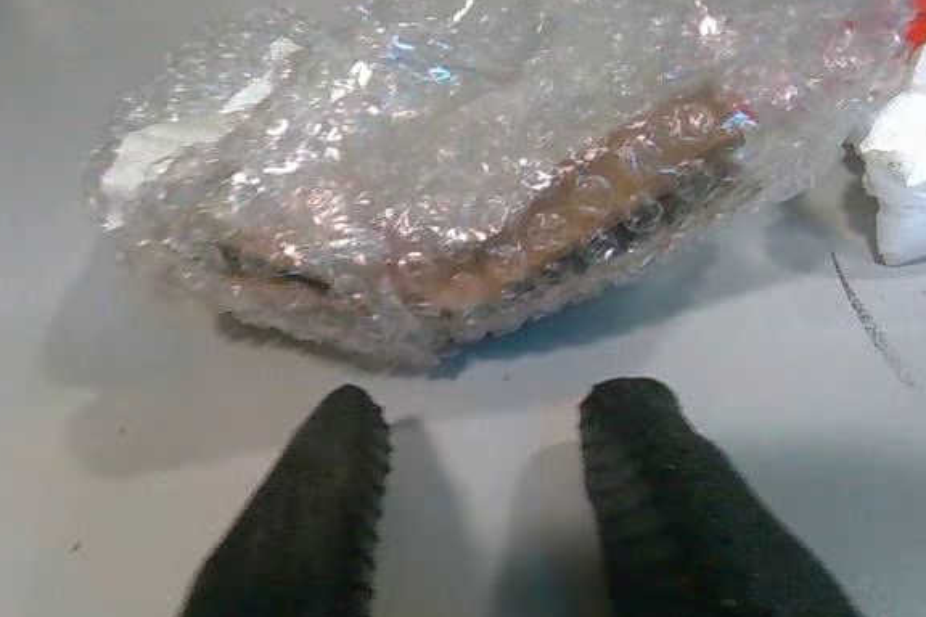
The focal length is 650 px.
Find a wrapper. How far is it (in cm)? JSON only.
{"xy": [394, 182], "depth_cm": 9.3}
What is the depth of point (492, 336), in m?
0.121
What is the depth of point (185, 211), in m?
0.101
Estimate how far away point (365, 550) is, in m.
0.082
